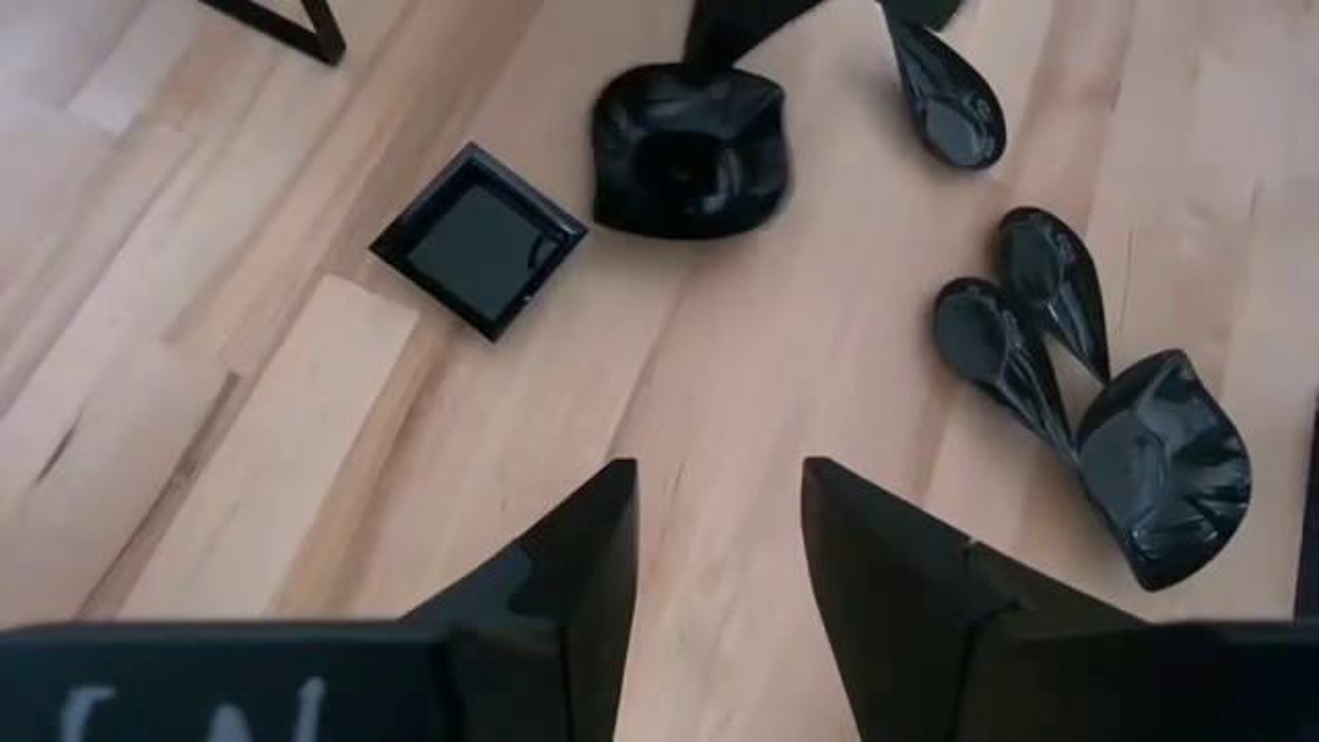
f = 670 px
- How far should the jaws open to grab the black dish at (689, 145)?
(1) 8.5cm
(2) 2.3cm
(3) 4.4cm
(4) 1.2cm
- 1
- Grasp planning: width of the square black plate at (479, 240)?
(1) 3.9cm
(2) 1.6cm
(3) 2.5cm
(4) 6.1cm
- 4
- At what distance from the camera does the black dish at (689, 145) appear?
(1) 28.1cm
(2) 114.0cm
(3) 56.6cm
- 1
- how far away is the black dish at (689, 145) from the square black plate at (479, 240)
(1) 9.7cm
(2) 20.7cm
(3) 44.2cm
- 1
